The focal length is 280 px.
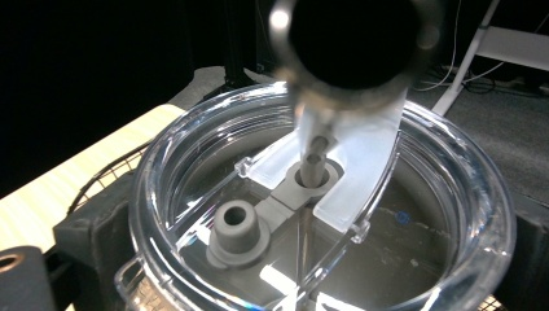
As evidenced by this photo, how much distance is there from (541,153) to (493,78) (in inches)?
23.28

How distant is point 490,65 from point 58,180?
197.4cm

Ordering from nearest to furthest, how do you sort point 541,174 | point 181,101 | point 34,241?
point 34,241 → point 541,174 → point 181,101

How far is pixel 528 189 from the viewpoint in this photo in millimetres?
1105

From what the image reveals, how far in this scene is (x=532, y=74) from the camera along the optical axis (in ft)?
5.101

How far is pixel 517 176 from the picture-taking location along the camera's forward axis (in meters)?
1.151

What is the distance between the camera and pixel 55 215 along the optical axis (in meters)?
0.386

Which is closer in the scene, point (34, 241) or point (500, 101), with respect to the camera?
point (34, 241)

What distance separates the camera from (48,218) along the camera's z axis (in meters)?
0.383

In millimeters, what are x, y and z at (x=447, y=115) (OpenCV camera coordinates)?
(896, -203, 1446)

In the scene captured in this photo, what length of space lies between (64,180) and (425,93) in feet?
5.512

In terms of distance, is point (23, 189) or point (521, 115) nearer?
point (23, 189)

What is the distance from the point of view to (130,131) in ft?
1.677

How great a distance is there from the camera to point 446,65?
1.657 metres

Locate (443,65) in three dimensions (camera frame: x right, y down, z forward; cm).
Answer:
(101.7, -53.9, 167.8)

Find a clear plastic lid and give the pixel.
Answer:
(324, 214)

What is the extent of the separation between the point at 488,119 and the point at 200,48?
1579mm

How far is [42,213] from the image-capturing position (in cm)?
38.9

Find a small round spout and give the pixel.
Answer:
[238, 230]
